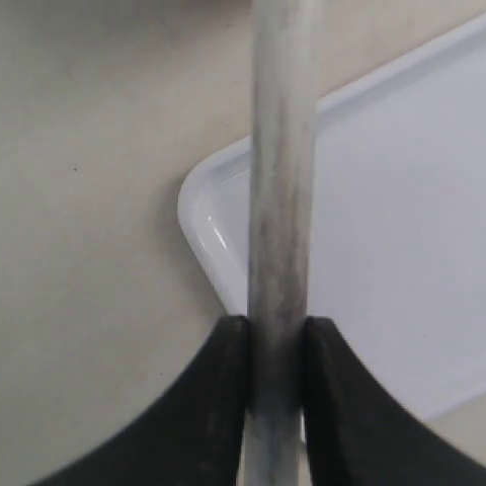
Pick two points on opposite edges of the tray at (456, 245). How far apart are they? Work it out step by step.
True size ≈ 21.3 cm
Opposite edges: (455, 30), (455, 406)
Apparent size = 406 - 30 = 376 px
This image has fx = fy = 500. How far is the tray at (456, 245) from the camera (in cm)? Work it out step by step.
Depth = focal length · true size / apparent size = 500 · 21.3 / 376 = 28.3 cm
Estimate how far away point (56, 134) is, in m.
0.263
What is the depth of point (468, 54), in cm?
26.4
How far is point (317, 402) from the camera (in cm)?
9.2
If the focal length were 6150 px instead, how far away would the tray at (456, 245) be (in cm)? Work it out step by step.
Depth = focal length · true size / apparent size = 6150 · 21.3 / 376 = 348.4 cm
